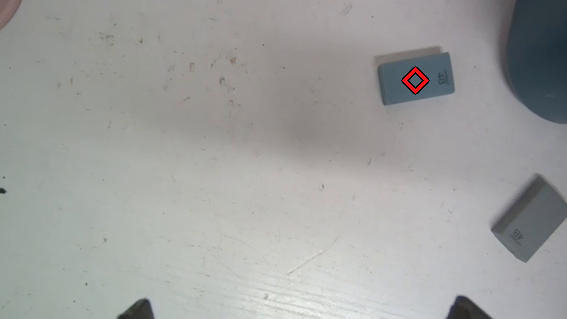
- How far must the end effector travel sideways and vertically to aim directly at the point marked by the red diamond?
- 71 mm to the right, then 38 mm up
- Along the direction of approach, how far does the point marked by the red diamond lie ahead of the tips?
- 123 mm
